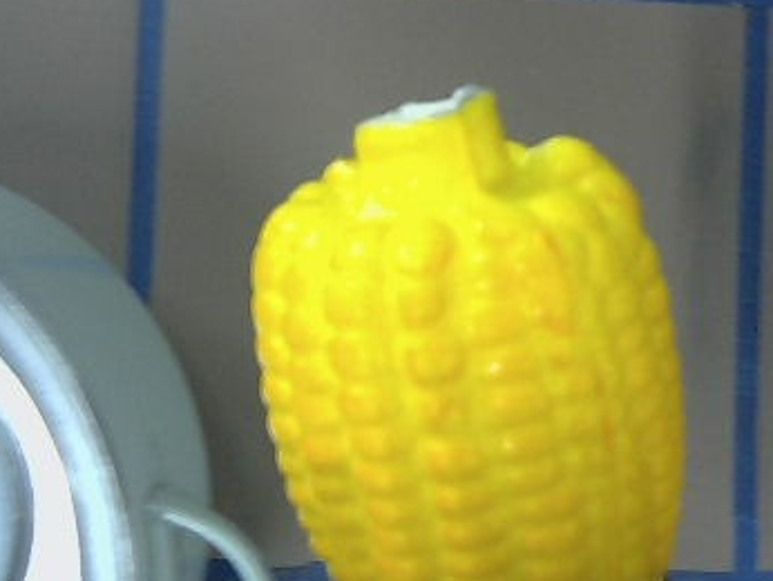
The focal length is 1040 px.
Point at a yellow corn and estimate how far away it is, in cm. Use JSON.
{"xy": [465, 316], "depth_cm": 9.9}
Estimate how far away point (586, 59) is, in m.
0.413
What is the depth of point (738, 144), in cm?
41.7
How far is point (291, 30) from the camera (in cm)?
40.6
